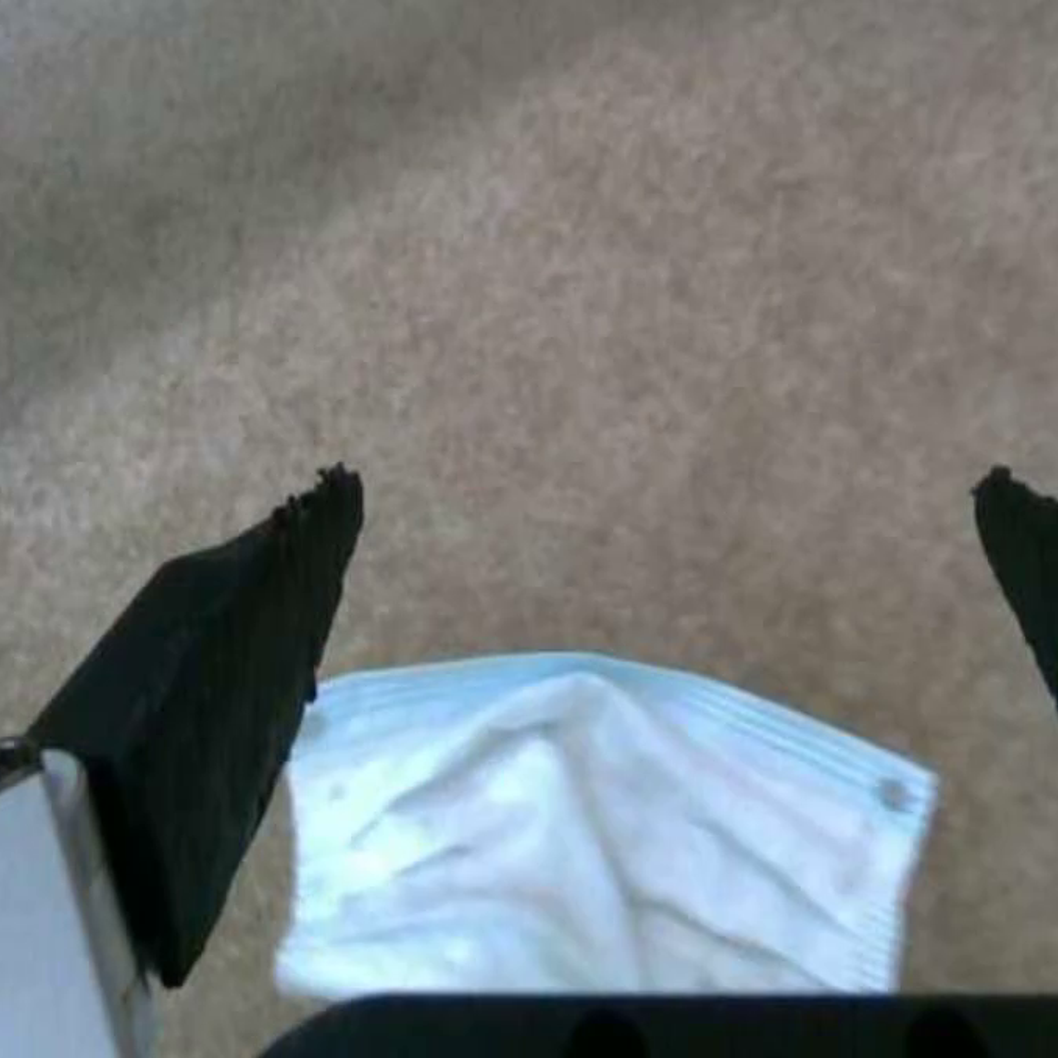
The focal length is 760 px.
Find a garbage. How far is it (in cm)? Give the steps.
Location: (600, 829)
Edges: (293, 829), (931, 819)
Span in pixels = sqrt((931 - 293)^2 + (829 - 819)^2) = 638 px
Real span ≈ 16.9 cm
Depth = focal length * real span / span in pixels = 760 * 16.9 / 638 = 20.1 cm
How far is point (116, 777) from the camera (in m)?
0.068
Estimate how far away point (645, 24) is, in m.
0.349
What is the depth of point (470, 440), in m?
0.256
